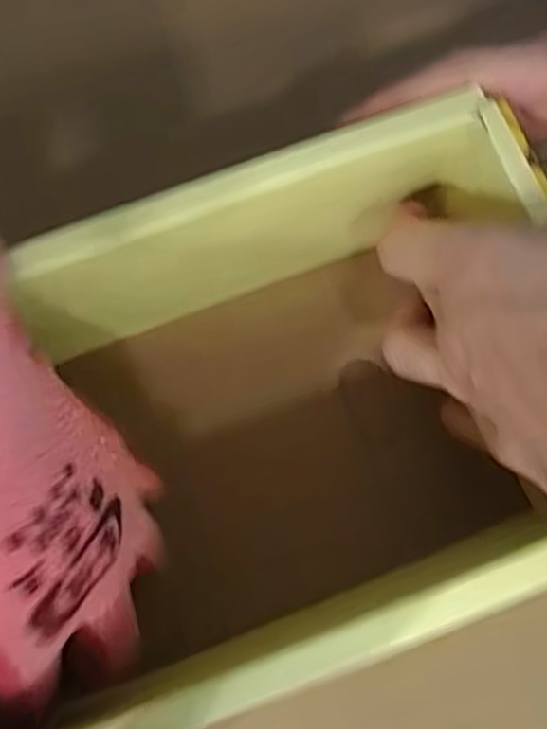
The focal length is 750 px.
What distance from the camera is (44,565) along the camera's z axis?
196mm

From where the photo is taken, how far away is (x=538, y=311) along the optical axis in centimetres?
19.8

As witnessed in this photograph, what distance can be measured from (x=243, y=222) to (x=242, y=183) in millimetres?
23

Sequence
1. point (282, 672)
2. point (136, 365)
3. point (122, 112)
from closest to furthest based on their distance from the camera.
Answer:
point (282, 672), point (136, 365), point (122, 112)

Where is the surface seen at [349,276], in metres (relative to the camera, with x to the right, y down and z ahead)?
(0.034, -0.040, 0.336)

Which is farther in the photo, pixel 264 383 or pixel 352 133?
pixel 264 383

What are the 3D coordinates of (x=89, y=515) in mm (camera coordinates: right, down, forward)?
(-50, 40, 210)

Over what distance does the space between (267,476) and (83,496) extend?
0.126m

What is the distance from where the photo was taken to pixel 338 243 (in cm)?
31.6

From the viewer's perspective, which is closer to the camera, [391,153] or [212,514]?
[391,153]

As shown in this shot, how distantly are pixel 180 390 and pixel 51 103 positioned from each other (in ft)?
0.549

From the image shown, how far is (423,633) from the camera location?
206 mm

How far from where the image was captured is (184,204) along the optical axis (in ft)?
0.753

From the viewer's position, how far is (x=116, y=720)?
0.659 feet

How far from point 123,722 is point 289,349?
163 mm

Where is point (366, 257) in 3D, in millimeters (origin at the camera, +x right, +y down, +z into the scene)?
(42, -50, 338)

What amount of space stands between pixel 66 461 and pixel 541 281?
13.7cm

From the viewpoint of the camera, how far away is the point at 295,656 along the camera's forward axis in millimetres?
204

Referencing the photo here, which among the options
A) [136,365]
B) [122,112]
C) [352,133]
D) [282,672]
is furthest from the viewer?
[122,112]

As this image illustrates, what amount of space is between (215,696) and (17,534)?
0.216ft

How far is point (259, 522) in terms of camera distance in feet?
1.071

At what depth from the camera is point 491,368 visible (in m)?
0.215

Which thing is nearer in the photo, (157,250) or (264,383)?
(157,250)
